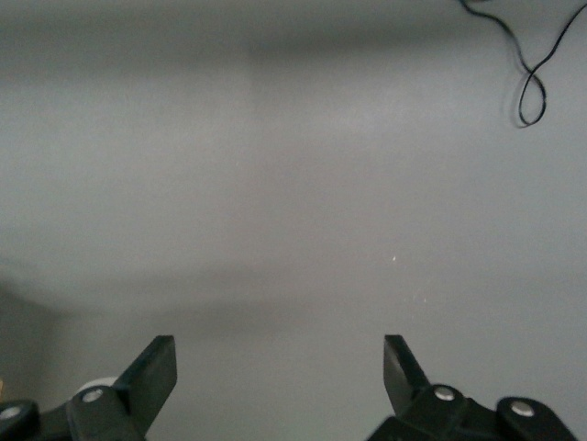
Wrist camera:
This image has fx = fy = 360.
lens-to-surface at column 257, row 184 distance: 544 mm
the surface at column 547, row 402 distance from lens: 592 mm
measured depth of the surface at column 63, row 102: 532 mm
sensor-to-surface at column 404, row 159 distance: 531 mm
sensor-to-surface at column 212, row 278 distance: 572 mm
the surface at column 180, row 366 depth: 601 mm
the surface at column 84, row 274 distance from viewpoint: 578 mm
Euclidean distance the surface at column 84, row 274 to the surface at column 180, row 366: 220 mm
